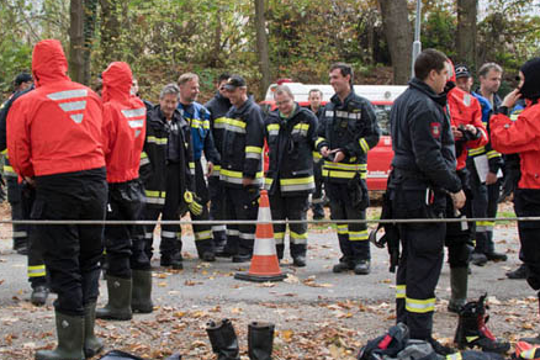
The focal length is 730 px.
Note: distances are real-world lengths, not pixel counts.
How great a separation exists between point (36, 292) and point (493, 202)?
568 cm

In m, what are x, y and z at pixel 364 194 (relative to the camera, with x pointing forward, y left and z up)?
(8.72, -1.12, -0.17)

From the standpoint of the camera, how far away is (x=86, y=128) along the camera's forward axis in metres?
5.36

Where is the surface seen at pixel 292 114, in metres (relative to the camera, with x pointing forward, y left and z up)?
(9.07, -0.28, 0.82)

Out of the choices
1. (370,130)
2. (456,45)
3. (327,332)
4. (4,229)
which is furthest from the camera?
(456,45)

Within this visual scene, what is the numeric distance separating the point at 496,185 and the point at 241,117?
3351 mm

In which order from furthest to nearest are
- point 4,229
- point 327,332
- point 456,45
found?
1. point 456,45
2. point 4,229
3. point 327,332

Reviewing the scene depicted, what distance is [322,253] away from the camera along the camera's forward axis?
10524 mm

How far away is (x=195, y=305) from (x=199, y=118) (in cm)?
301

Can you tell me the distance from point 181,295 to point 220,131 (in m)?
2.91

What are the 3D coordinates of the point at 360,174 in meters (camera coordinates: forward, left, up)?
(8.71, -1.07, 0.07)

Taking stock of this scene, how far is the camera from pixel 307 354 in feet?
18.7

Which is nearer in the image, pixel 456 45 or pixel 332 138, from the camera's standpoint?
pixel 332 138

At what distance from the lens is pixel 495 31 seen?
2741 cm

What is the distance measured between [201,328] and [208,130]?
3.77 metres

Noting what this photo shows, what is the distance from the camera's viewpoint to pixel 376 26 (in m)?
26.7

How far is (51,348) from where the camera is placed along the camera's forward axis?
18.7ft

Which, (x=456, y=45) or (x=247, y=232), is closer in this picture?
(x=247, y=232)

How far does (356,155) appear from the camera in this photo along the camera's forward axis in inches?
340

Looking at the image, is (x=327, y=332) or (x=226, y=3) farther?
(x=226, y=3)

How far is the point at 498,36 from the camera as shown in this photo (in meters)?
27.5

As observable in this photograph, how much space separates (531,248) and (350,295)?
2.31 metres

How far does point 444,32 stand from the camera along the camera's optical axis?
26.7 m
